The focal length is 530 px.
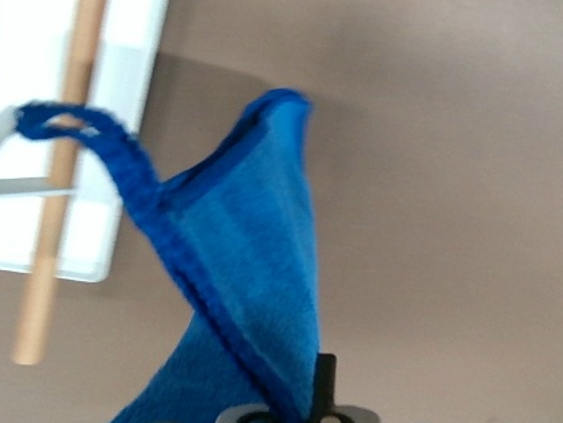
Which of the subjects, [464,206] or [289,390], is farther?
[464,206]

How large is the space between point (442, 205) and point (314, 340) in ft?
1.11

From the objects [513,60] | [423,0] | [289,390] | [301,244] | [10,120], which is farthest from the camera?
[513,60]

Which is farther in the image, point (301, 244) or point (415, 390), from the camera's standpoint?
point (415, 390)

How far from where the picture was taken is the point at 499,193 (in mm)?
466

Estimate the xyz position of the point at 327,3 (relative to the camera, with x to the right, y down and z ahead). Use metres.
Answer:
(0.033, -0.148, 0.371)

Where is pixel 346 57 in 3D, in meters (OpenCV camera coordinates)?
(0.049, -0.115, 0.390)

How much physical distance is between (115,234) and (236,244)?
289mm

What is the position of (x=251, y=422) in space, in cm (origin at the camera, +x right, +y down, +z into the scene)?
(-0.7, 4.8, 12.2)

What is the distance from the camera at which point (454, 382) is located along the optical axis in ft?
1.85

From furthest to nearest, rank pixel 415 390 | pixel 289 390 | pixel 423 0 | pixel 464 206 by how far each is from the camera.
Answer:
pixel 415 390, pixel 464 206, pixel 423 0, pixel 289 390

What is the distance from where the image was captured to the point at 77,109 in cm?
18.8

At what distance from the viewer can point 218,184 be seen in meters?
0.17

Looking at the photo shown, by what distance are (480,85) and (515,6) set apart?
6.5 cm

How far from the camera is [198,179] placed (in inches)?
6.52

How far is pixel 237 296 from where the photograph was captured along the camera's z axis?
0.466 ft

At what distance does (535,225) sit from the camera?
1.604 feet

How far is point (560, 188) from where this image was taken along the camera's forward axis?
47.5cm

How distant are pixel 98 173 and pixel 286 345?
291 mm

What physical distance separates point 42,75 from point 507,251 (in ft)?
1.38

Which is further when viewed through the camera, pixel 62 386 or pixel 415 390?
pixel 415 390

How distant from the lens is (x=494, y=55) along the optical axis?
1.335ft

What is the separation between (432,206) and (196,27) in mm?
245
